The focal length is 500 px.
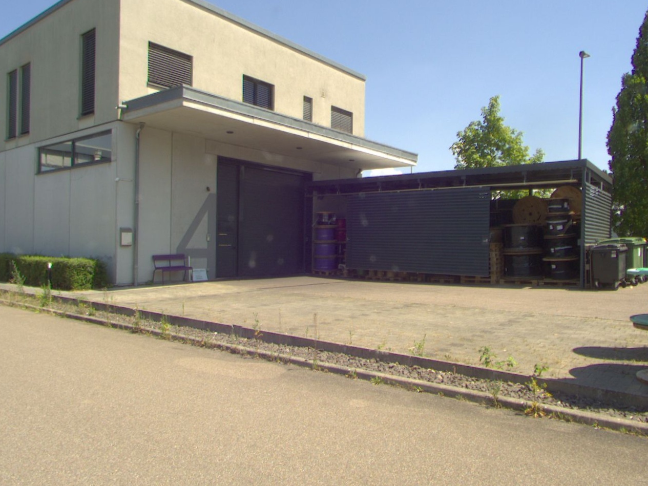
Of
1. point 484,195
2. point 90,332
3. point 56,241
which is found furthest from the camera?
point 56,241

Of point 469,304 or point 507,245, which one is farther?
point 507,245

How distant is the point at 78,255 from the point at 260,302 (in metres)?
8.26

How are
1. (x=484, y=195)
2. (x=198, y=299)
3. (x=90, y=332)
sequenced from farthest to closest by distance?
(x=484, y=195) > (x=198, y=299) > (x=90, y=332)

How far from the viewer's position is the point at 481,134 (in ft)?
79.2

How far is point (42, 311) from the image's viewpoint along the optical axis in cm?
1122

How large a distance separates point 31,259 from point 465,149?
19.5 m

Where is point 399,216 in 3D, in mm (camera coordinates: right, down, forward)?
(2725, -895, 17997)

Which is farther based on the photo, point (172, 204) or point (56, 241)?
point (56, 241)

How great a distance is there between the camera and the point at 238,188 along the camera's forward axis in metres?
18.7

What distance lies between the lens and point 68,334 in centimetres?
860

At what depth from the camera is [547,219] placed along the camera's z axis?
17674 mm

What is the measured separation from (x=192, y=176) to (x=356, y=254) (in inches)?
260

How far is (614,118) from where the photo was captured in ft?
59.3

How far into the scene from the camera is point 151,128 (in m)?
15.5

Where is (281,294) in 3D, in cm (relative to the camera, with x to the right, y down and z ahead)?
(-111, 130, 1320)

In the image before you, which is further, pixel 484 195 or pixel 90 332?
pixel 484 195

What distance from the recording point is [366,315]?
9.60 meters

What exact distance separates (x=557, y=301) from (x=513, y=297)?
1.06 meters

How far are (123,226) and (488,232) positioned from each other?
11163 millimetres

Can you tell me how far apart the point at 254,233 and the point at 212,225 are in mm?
2363

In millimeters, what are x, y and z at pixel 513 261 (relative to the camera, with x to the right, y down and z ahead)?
(5990, 568, 15982)

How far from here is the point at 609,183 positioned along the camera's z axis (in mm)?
17174
